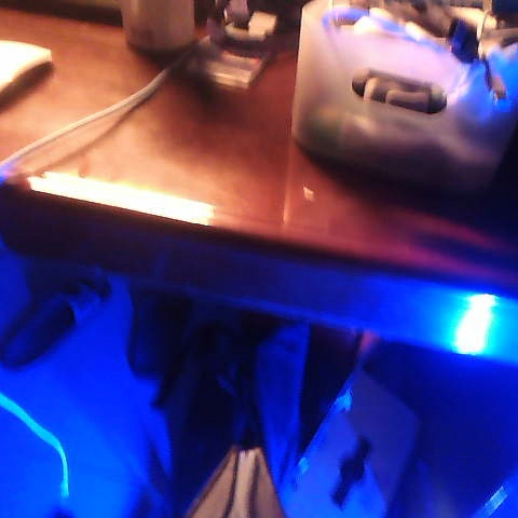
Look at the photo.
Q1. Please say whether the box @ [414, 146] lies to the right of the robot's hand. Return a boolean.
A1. true

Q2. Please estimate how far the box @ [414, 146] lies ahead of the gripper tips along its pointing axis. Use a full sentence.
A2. Projected onto the approach axis, the distance from the fingertips to the box @ [414, 146] comes to 248 millimeters.

